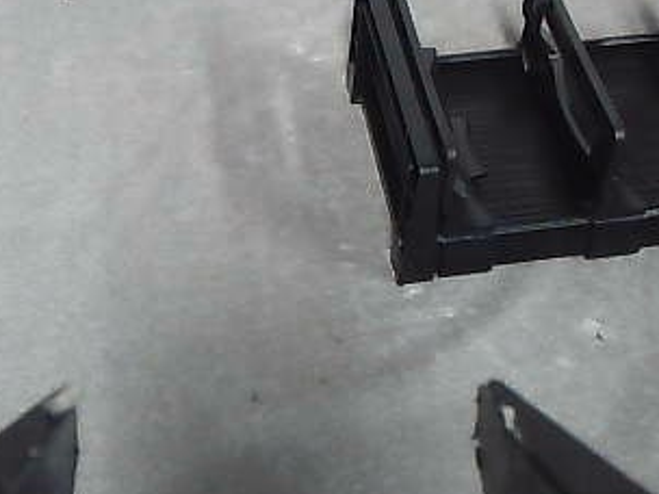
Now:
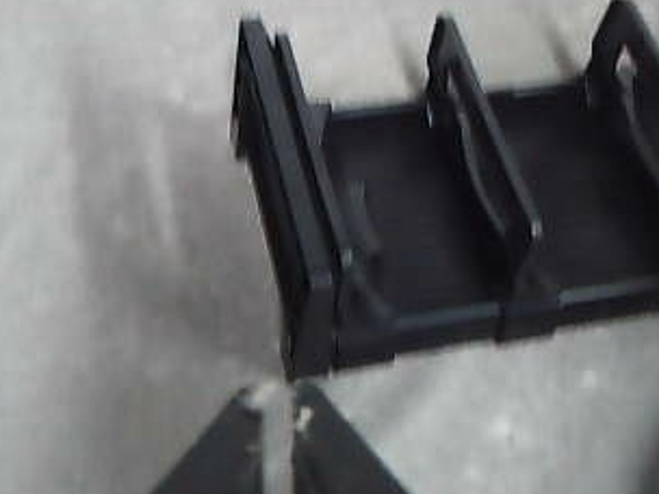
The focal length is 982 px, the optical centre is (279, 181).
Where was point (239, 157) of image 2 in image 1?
[354, 99]
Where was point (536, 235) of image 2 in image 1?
[620, 138]
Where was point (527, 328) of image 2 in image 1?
[615, 244]
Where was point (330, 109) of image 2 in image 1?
[436, 53]
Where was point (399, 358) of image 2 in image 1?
[498, 268]
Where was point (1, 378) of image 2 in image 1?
[153, 271]
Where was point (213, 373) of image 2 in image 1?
[333, 273]
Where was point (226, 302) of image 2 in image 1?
[344, 217]
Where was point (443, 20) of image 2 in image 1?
out of view
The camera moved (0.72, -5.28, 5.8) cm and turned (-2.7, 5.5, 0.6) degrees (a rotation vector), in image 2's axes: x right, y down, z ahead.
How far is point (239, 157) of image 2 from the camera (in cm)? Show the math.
In image 1: (354, 99)
Lens distortion: small
Without the rotation = (354, 99) rotated by (2.7, -5.5, -0.6) degrees = (259, 52)
Parallax in y = 52 − 157 = -105 px
Pixels from centre = 52 − 181 = -129 px
Depth = (focal length × move down − pixels from centre × move ahead) ÷ parallax = (982 × (-5.28) − (-129) × 5.8) ÷ (-105) = (-5184.96 − (-748.2)) ÷ (-105) = -4436.76 ÷ (-105) = 42.3 cm
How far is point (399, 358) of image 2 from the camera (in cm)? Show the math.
In image 1: (498, 268)
Lens distortion: small
Without the rotation = (498, 268) rotated by (2.7, -5.5, -0.6) degrees = (401, 219)
Parallax in y = 219 − 358 = -139 px
Pixels from centre = 219 − 181 = 38 px
Depth = (focal length × move down − pixels from centre × move ahead) ÷ parallax = (982 × (-5.28) − 38 × 5.8) ÷ (-139) = (-5184.96 − 220.4) ÷ (-139) = -5405.36 ÷ (-139) = 38.9 cm
